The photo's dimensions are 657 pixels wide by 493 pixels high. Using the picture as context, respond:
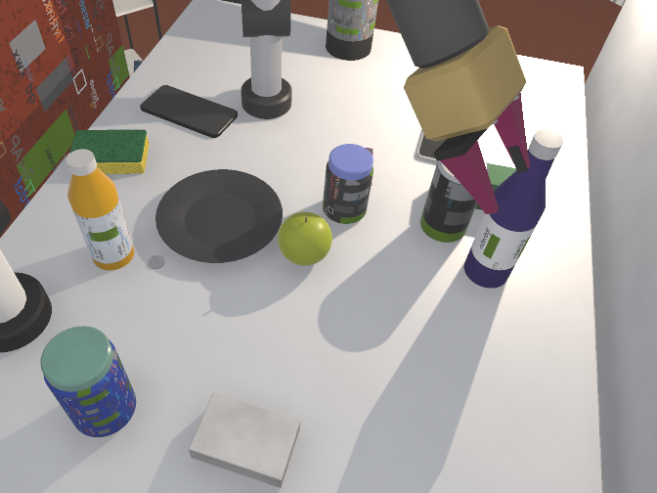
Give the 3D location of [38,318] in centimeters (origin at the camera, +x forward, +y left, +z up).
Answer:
(66.7, 34.2, -8.5)

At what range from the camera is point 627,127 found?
87.4 centimetres

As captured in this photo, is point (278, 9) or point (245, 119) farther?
point (245, 119)

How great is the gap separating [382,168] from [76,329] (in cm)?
52.7

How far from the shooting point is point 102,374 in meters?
0.534

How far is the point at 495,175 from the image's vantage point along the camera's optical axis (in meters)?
0.840

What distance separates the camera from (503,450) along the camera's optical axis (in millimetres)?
642

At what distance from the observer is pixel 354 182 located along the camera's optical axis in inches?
30.16

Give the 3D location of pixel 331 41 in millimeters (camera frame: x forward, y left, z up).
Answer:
(1079, -6, 381)

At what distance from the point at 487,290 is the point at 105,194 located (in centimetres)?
49.8

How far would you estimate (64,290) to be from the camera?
0.727 metres

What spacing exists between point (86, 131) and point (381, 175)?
1.508 feet

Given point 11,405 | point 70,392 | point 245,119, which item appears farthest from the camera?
point 245,119

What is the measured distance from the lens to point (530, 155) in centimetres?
63.2

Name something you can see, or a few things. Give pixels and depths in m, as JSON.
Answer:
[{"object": "bottle", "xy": [98, 212], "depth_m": 0.668}, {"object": "jar", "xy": [88, 380], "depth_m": 0.524}, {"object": "can", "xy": [447, 206], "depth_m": 0.767}]

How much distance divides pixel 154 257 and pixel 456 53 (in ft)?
1.789

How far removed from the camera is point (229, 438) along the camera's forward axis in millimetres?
598

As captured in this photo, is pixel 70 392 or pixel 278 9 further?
pixel 278 9
